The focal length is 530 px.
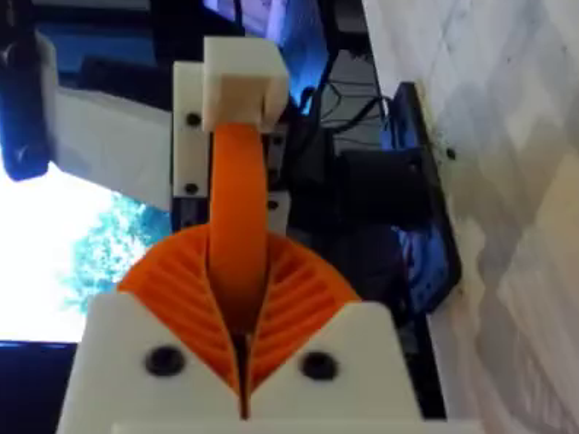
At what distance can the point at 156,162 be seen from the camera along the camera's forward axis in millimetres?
304

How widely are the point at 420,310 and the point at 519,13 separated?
0.222 metres

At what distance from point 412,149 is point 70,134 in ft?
0.881

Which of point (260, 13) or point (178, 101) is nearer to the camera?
point (178, 101)

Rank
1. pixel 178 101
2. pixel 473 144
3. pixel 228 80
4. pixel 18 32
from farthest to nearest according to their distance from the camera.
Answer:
1. pixel 473 144
2. pixel 18 32
3. pixel 178 101
4. pixel 228 80

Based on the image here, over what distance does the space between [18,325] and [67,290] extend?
0.895 feet

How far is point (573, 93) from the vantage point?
0.280m

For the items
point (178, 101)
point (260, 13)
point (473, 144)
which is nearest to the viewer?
point (178, 101)

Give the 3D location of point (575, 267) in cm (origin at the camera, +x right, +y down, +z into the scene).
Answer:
(13.6, 2.4, 27.2)

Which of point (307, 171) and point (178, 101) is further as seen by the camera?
point (307, 171)

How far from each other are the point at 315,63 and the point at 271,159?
66.6 cm

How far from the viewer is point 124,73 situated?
12.90 inches

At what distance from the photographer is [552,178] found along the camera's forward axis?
29.3 cm

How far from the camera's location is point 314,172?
0.395m

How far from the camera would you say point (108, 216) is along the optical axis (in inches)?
108.54

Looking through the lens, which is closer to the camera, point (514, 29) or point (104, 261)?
point (514, 29)

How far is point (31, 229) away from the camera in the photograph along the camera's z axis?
260.6 cm

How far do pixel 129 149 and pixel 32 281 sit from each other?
2.487m

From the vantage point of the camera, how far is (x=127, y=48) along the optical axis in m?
3.554

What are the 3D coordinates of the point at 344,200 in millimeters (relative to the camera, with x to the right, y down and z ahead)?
(41, -13, 414)

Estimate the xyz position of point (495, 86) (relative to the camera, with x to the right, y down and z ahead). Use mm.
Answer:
(129, -83, 355)

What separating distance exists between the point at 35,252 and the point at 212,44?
2.636 meters

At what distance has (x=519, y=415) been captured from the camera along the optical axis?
30.9cm
